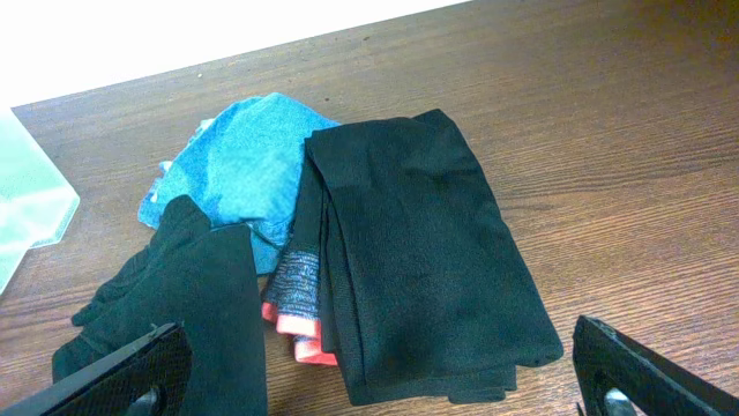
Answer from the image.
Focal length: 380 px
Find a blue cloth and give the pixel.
column 249, row 168

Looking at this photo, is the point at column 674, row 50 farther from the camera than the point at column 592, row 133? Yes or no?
yes

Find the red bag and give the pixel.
This image doesn't seem to have a red bag in it.

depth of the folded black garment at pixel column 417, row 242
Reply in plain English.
Roughly 206 mm.

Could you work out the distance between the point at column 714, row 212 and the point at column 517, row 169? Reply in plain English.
approx 131 mm

